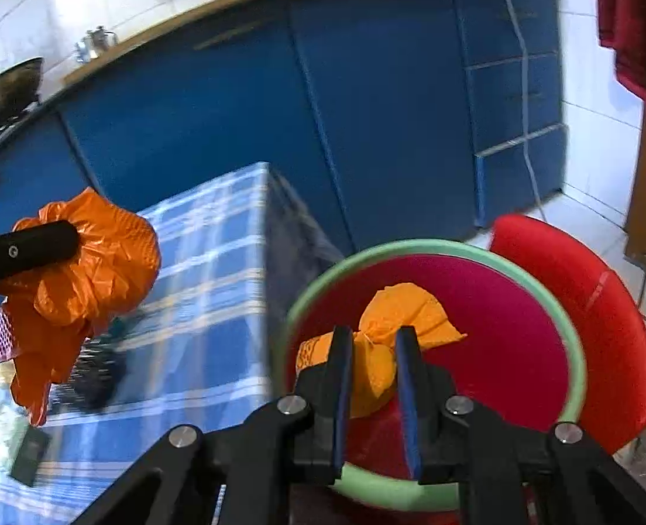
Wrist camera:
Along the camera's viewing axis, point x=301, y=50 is 59.2 centimetres out.
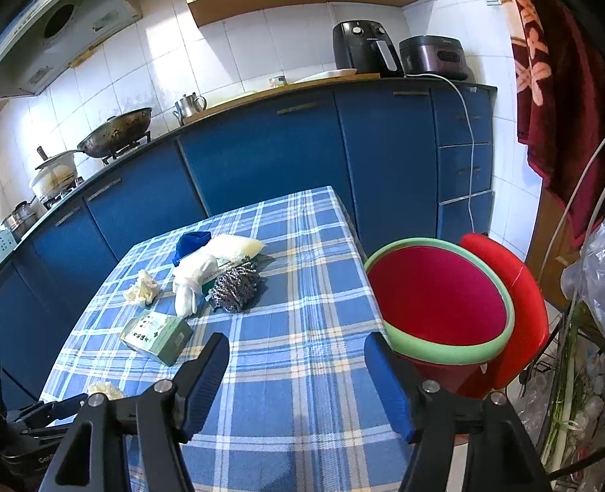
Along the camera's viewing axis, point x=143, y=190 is 63.9 centimetres out.
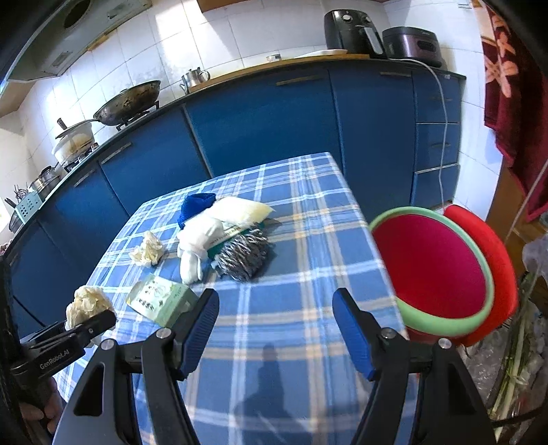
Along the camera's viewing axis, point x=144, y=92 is 56.1 centimetres out.
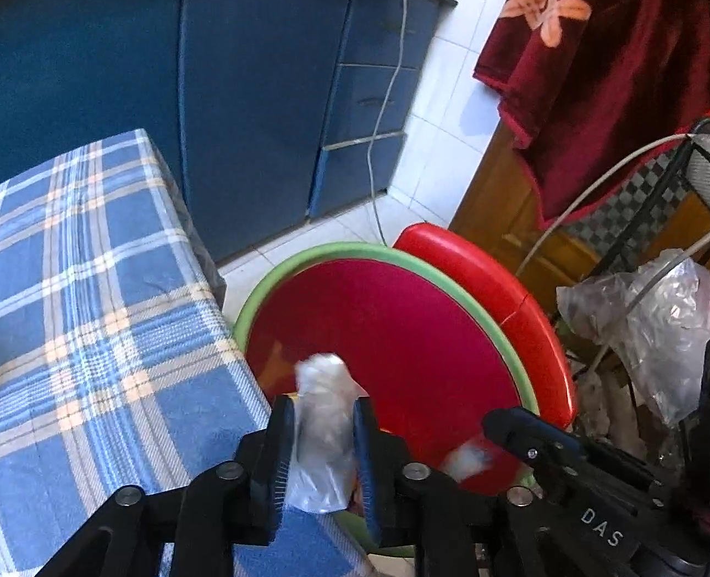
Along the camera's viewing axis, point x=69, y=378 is 11.2 centimetres out.
